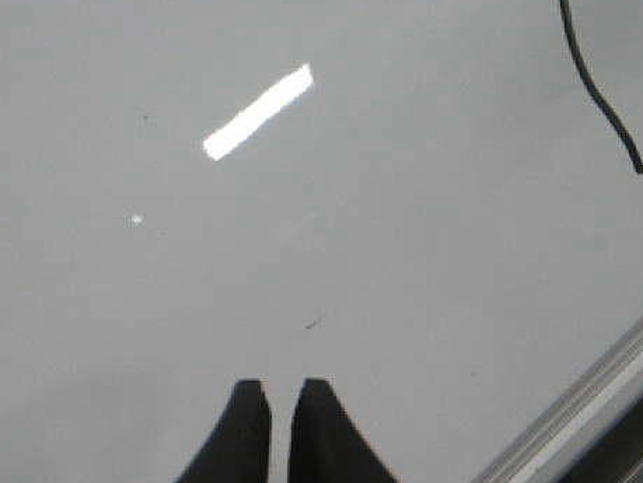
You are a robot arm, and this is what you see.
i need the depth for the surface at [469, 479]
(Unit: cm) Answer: 22.2
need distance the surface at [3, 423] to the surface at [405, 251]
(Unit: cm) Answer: 12.0
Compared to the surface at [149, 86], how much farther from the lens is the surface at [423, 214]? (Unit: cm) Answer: 3.1
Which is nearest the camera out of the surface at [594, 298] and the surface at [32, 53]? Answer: surface at [32, 53]
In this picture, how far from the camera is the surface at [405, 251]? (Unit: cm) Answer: 20.9
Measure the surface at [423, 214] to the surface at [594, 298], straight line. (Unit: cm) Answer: 6.8
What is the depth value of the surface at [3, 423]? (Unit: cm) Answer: 17.2
